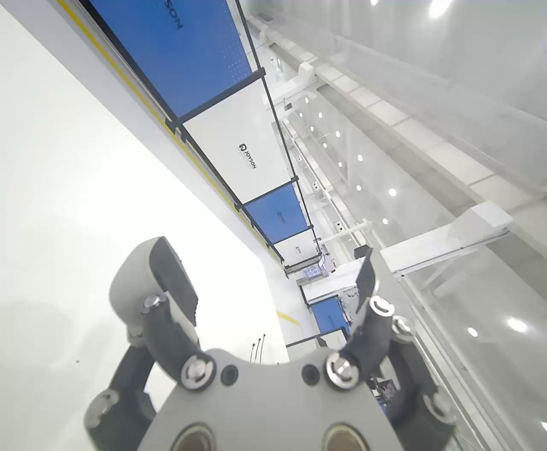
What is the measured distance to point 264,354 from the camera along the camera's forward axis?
1.716 ft

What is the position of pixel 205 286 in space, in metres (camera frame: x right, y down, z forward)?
(-0.130, 0.116, 0.392)

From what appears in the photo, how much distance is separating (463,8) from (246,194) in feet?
11.752

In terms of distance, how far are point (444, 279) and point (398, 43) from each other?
13.847ft

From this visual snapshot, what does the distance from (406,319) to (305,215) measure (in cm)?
260.8

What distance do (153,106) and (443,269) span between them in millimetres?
4805

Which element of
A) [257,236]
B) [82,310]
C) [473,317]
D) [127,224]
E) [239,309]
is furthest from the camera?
[473,317]

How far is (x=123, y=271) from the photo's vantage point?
0.080 metres

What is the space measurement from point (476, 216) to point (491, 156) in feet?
3.220

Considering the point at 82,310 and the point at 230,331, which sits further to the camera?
the point at 230,331

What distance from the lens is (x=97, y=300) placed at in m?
0.193

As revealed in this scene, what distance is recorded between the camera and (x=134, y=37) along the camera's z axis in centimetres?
133.5

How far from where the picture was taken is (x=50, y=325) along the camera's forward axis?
0.507 ft

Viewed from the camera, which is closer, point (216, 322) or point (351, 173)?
point (216, 322)

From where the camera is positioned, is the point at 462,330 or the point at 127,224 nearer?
the point at 127,224

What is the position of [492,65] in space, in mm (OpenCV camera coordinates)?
(2719, -2019, 2323)

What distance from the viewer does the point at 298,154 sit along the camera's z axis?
562.6 centimetres

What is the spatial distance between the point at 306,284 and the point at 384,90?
13.472ft

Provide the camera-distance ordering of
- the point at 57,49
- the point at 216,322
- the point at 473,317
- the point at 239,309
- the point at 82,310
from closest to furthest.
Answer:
1. the point at 82,310
2. the point at 216,322
3. the point at 239,309
4. the point at 57,49
5. the point at 473,317

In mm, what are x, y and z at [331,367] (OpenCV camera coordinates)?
(19, 43, 59)

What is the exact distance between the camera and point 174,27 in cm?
132.3

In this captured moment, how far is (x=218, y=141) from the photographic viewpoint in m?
1.750

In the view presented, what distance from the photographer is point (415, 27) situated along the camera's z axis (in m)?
2.924
